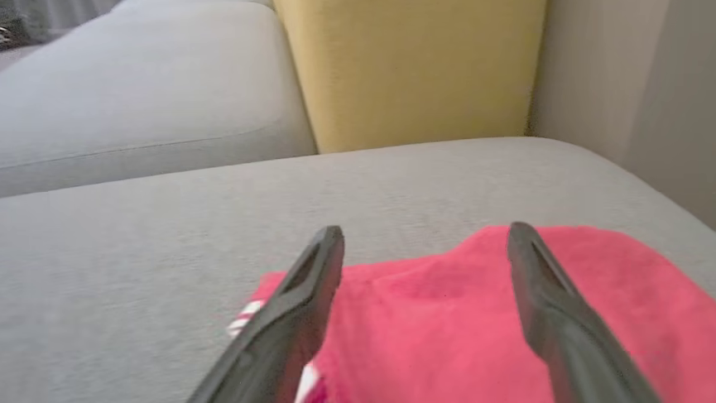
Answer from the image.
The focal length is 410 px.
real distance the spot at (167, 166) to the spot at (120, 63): 32.4 cm
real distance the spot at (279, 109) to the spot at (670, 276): 55.2 cm
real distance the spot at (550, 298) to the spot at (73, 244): 32.2 cm
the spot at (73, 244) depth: 30.2 cm
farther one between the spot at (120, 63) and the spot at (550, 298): the spot at (120, 63)
